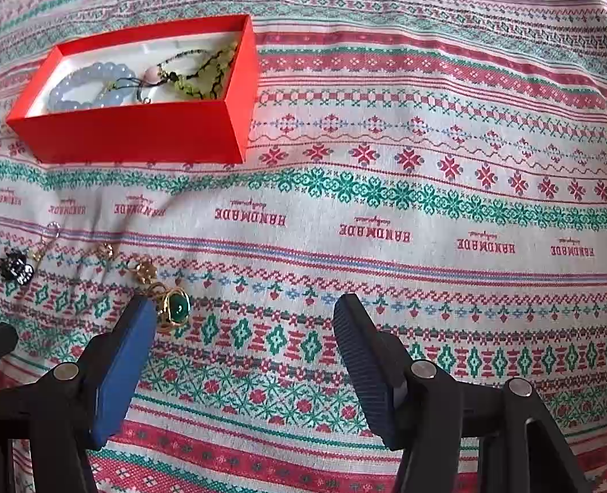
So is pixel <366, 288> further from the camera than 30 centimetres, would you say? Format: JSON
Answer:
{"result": false}
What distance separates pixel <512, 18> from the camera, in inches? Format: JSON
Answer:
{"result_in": 10.6}
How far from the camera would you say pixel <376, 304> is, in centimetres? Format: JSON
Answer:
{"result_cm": 18.6}
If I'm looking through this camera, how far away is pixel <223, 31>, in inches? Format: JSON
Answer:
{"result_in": 8.5}
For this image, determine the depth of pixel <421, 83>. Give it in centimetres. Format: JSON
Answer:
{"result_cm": 23.5}
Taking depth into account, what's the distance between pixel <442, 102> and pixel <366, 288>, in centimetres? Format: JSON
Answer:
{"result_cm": 14.7}
